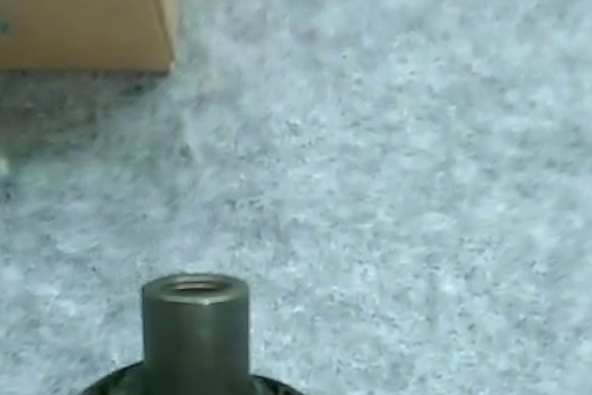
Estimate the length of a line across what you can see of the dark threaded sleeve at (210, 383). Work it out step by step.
Physical size ~ 1.9 cm
Endpoints: (144, 388), (251, 381)
Apparent size = sqrt((251 - 144)**2 + (388 - 381)**2) = 107 px
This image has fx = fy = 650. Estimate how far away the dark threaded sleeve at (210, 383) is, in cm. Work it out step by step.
Distance = focal length * physical size / apparent size = 650 * 1.9 / 107 = 11.5 cm
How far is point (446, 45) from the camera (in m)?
0.171
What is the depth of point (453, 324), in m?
0.159
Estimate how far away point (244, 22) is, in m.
0.174
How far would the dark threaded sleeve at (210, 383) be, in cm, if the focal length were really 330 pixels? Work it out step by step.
Distance = focal length * physical size / apparent size = 330 * 1.9 / 107 = 5.9 cm
